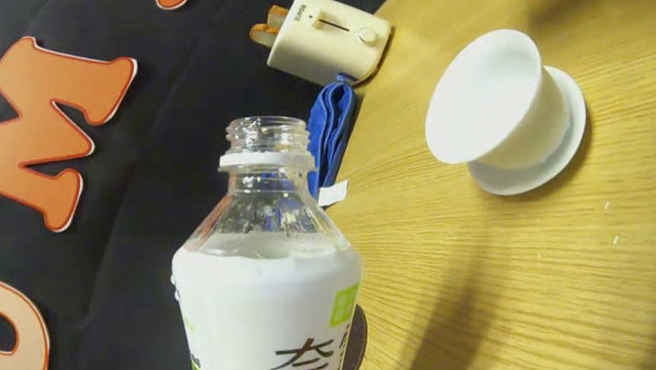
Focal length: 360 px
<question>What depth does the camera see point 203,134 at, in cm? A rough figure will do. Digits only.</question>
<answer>60</answer>
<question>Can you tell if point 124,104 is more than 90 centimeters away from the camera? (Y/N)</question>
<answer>N</answer>
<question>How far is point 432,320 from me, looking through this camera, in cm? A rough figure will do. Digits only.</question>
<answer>18</answer>
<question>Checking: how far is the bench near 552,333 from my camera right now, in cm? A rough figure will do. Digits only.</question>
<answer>11</answer>
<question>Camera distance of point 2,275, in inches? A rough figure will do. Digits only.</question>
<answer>16</answer>
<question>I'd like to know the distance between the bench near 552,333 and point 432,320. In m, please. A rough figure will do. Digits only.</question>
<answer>0.08</answer>
